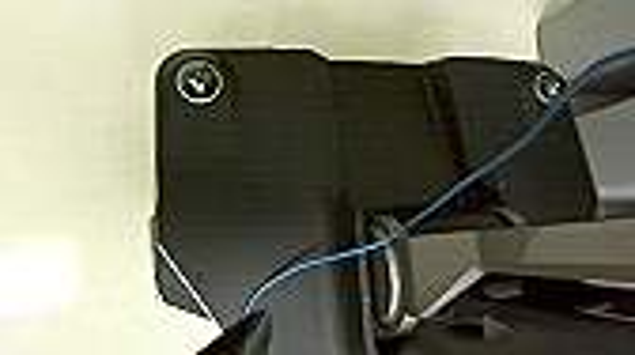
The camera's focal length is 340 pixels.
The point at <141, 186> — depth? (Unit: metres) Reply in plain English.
Measured from the camera, the point at <141, 186> is 0.658m away.
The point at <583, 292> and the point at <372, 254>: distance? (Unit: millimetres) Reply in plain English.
A straight line from the point at <583, 292> to the point at <372, 254> would be 180mm long.
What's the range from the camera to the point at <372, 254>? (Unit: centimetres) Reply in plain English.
From where the picture was taken, the point at <372, 254> is about 36.4cm away.
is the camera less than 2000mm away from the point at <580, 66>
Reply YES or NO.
YES.
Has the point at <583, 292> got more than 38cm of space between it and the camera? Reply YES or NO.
NO.
